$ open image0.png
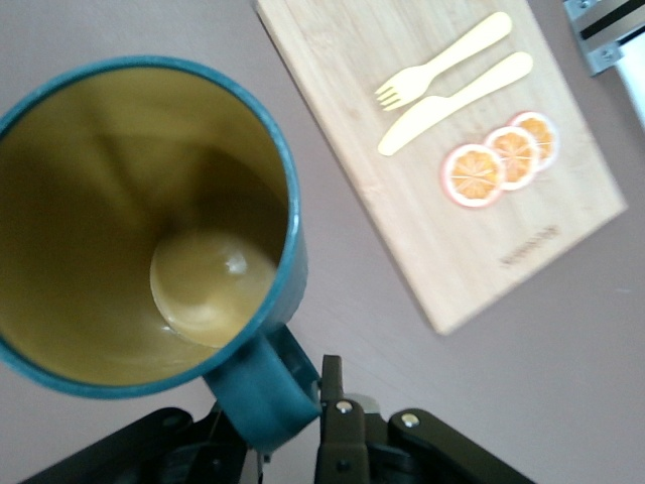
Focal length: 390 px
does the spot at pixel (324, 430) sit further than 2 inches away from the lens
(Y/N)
Y
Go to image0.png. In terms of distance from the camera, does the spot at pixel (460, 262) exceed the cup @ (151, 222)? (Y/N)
Y
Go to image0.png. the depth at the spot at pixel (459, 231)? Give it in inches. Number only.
13.9
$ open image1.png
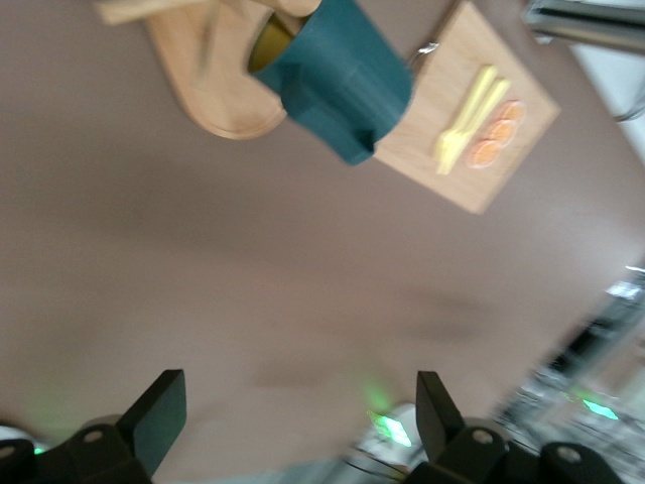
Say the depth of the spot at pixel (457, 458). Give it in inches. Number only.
3.8
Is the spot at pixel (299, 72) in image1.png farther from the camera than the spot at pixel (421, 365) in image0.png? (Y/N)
N
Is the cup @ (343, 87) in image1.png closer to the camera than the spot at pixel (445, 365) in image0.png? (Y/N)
Y
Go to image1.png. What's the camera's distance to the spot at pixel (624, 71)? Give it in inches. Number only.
30.5
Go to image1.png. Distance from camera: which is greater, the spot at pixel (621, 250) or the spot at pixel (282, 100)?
spot at pixel (621, 250)
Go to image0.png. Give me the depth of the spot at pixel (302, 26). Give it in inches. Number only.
12.8
